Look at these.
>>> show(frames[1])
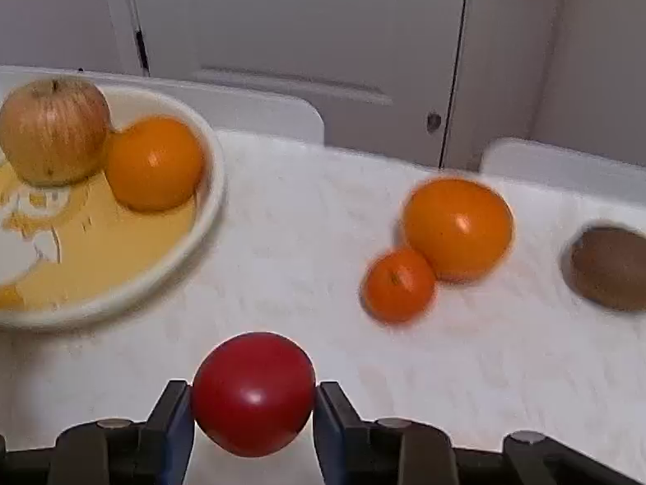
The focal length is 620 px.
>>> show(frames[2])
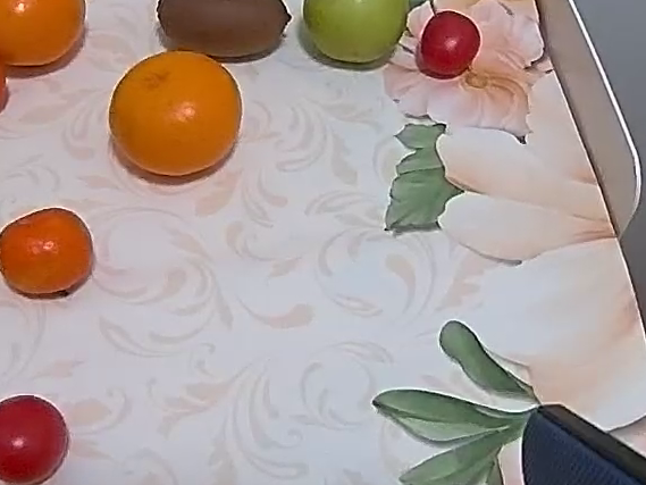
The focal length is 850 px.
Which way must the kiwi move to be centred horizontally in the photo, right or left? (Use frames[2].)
right

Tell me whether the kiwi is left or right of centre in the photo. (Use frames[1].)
right

